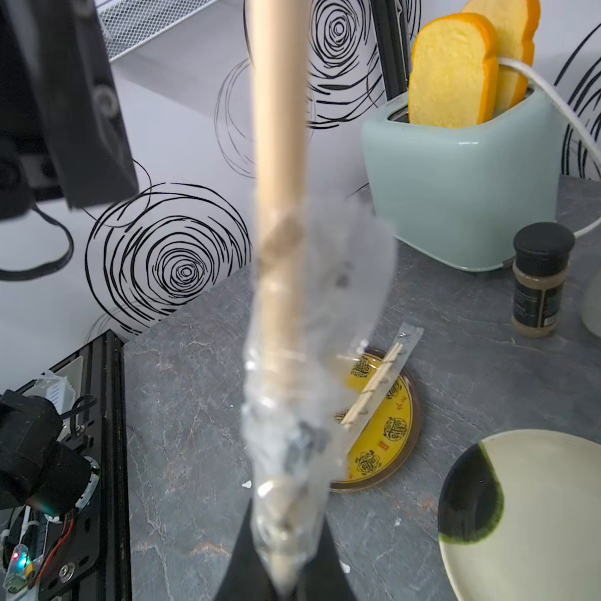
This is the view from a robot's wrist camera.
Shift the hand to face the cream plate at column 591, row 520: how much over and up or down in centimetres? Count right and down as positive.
(21.0, 14.0)
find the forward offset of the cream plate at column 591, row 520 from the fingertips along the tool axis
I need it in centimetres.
8.1
